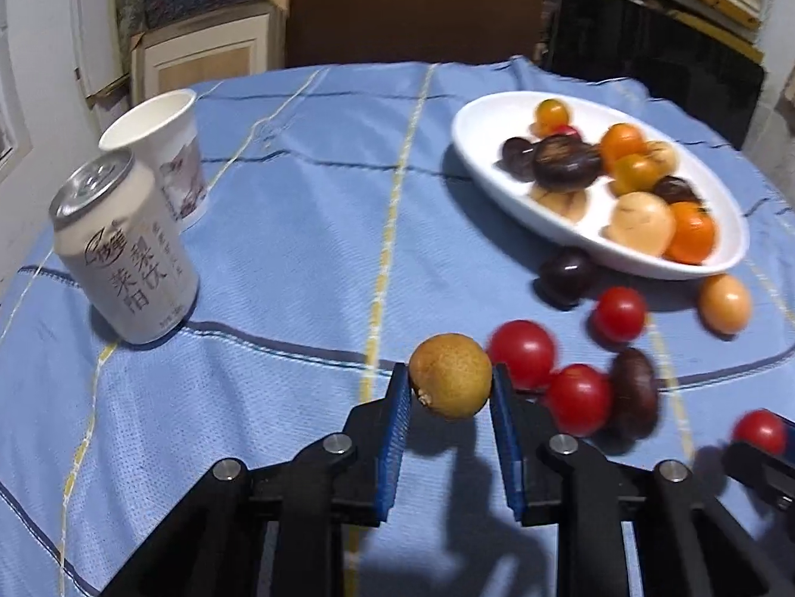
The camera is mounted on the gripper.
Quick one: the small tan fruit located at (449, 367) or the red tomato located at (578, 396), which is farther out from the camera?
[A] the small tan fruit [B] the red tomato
B

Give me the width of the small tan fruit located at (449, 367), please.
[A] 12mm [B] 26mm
B

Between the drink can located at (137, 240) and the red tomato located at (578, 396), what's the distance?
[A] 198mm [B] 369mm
A

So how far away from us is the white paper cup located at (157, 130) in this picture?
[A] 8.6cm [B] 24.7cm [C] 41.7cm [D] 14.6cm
D

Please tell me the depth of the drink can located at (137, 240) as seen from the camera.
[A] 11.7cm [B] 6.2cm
A

